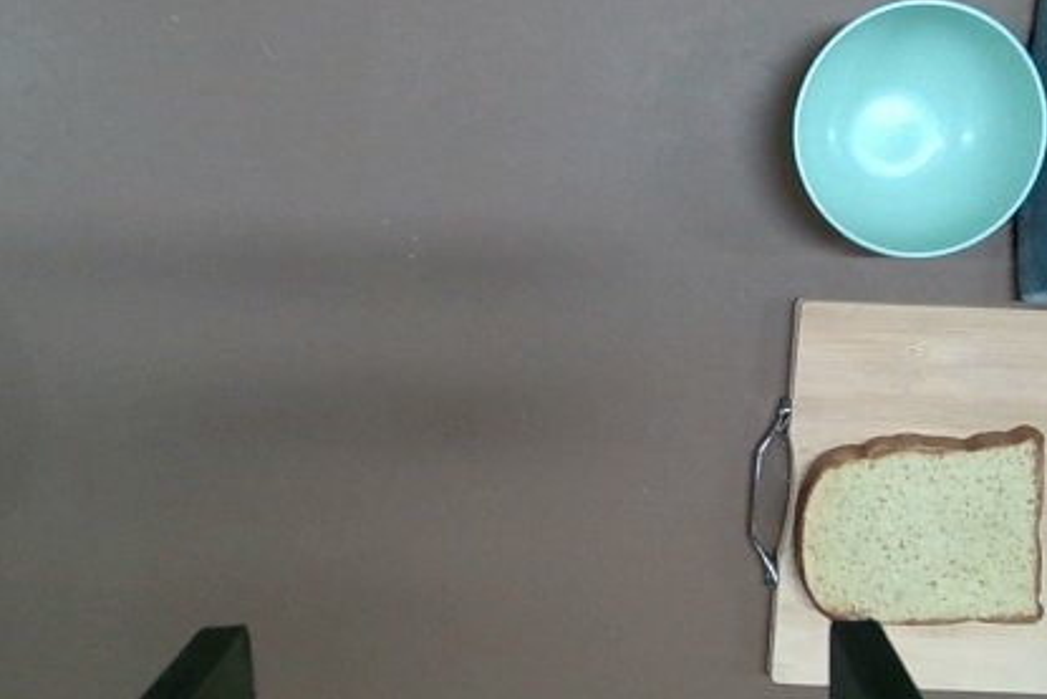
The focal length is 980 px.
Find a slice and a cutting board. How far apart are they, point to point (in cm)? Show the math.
Slice: pixel (919, 528), depth ~ 57.8 cm
Cutting board: pixel (952, 372), depth ~ 56.6 cm
Difference across the image ~ 9.5 cm
Depth difference = 57.8 - 56.6 = 1.2 cm
Straight-line distance = sqrt(difference across the image**2 + depth difference**2) = sqrt(9.5**2 + 1.2**2) = 9.6 cm
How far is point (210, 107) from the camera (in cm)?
55.4
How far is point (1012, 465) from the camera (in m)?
0.571
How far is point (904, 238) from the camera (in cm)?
52.9
